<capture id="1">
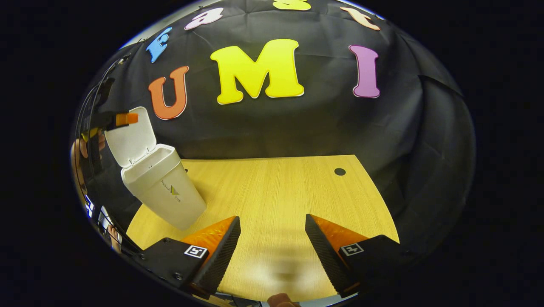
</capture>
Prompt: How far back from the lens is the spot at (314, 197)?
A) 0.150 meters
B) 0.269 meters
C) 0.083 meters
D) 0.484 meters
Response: D)

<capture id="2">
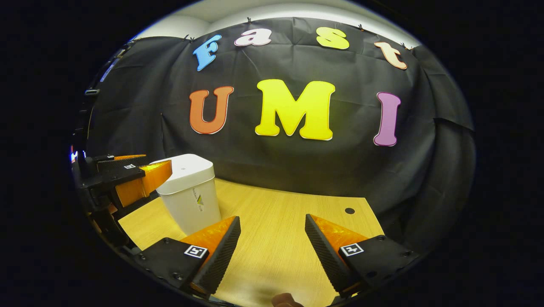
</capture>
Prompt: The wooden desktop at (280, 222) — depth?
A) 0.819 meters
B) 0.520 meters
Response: B)

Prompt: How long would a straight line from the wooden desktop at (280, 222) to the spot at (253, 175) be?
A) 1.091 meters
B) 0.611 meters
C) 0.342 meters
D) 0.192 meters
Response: C)

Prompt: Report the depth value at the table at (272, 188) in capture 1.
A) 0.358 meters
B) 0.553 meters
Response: B)

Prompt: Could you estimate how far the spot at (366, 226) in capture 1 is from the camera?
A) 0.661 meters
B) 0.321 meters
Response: B)

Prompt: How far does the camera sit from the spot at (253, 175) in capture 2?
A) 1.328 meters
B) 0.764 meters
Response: B)

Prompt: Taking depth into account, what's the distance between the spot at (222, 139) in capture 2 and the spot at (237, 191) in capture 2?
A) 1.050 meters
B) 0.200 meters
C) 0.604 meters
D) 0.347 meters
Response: D)

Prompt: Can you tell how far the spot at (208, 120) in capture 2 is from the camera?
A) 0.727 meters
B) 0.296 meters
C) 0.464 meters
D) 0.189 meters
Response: A)

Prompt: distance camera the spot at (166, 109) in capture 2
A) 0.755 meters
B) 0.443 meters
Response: A)

